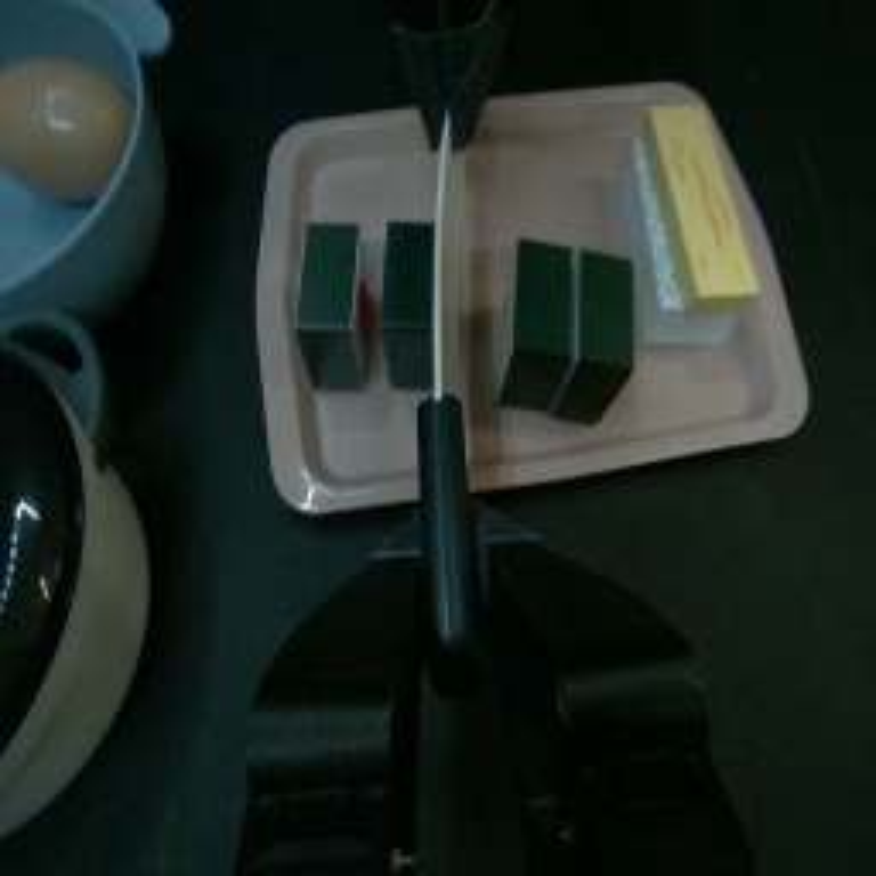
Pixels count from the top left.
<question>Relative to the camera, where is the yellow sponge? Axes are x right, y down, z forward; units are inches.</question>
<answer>4.2, -2.1, 8.2</answer>
